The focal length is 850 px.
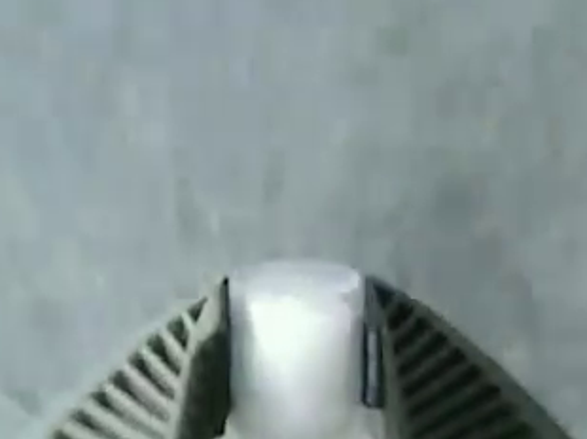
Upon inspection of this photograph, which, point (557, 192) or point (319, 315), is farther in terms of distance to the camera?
point (557, 192)

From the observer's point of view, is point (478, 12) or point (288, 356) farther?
point (478, 12)

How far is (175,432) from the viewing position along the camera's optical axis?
0.100 meters

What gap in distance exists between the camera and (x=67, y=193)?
0.296m

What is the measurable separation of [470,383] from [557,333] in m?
0.176

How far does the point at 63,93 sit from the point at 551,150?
175 millimetres

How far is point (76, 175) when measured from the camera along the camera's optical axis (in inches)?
11.73

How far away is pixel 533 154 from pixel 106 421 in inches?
9.04

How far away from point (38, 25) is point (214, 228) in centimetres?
10.4

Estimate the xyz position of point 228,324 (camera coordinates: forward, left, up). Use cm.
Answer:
(12.7, 1.0, -1.6)

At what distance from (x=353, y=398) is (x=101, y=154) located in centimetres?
19.3

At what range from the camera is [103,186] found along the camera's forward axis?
296 mm

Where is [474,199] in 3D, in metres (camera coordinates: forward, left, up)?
(0.292, -0.063, 0.007)

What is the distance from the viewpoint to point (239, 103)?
308mm

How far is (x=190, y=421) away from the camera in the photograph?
10.4cm

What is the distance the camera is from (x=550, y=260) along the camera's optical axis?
0.282m

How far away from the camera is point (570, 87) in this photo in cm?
31.0

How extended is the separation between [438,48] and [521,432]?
0.239m

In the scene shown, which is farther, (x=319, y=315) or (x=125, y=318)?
(x=125, y=318)

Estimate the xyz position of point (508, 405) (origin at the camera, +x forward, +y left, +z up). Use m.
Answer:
(0.100, -0.026, -0.022)

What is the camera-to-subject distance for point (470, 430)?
9.9 cm
